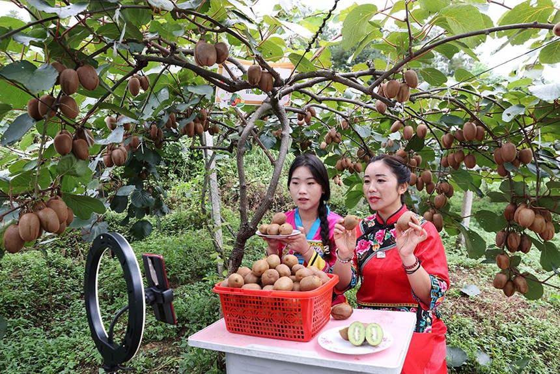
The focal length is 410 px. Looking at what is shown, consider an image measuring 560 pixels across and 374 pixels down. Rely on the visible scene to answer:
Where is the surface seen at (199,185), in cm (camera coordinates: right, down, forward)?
(-82, -2, 423)

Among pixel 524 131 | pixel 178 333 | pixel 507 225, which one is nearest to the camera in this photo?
pixel 524 131

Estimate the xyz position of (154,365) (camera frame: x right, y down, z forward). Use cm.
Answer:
(-93, 133, 307)

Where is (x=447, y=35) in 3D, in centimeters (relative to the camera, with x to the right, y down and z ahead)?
(62, -57, 155)

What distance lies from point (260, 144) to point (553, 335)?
10.5 feet

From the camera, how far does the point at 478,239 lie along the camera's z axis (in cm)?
219

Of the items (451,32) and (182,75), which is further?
(182,75)

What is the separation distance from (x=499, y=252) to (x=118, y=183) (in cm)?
214

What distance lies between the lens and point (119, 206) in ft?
7.61

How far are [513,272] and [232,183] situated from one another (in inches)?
212

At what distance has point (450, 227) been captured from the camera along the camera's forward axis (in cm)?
239

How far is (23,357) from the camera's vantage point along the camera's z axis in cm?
315

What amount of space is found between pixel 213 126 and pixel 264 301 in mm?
1655

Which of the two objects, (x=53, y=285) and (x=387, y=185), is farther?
(x=53, y=285)

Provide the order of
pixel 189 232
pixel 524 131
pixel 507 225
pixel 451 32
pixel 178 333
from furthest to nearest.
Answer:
pixel 189 232 > pixel 178 333 > pixel 507 225 > pixel 524 131 > pixel 451 32

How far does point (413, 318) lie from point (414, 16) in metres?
1.09

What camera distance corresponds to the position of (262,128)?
2.91 meters

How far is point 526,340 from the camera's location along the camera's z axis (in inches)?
136

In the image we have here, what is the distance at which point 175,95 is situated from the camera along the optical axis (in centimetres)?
201

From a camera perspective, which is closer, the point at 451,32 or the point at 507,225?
the point at 451,32

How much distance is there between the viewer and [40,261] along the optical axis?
16.8ft

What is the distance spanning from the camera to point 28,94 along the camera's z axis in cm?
113

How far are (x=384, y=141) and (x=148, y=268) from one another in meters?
2.08
